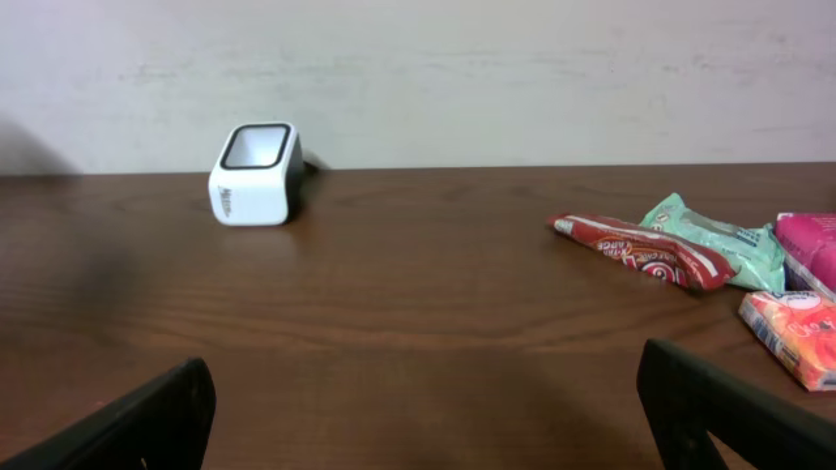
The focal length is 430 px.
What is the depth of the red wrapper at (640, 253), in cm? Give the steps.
Actual size ≈ 3.8 cm
Edge pixels: (635, 268), (649, 228)
Size in pixels = sqrt((649 - 635)^2 + (268 - 228)^2) = 42 px
Distance from the camera = focal length * actual size / size in pixels = 430 * 3.8 / 42 = 38.9 cm
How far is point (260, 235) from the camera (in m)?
0.473
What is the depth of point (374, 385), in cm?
29.4
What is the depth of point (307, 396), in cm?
28.9
